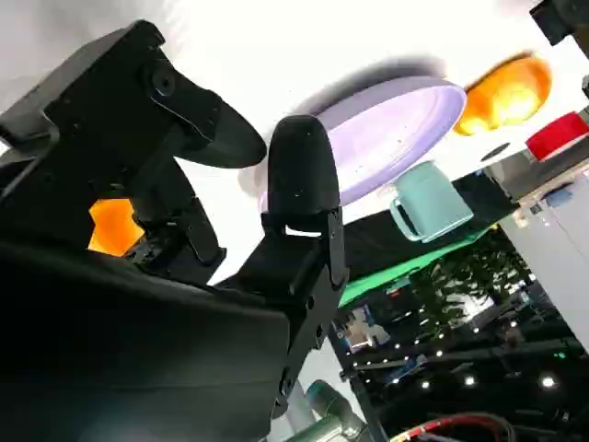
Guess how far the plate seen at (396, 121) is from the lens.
32.3 cm
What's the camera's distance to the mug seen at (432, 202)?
48.3 cm
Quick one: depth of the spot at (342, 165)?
35.8 cm
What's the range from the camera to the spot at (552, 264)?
239.8 cm
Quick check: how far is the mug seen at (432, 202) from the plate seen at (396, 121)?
19.6 cm
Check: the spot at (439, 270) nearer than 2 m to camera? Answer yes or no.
no
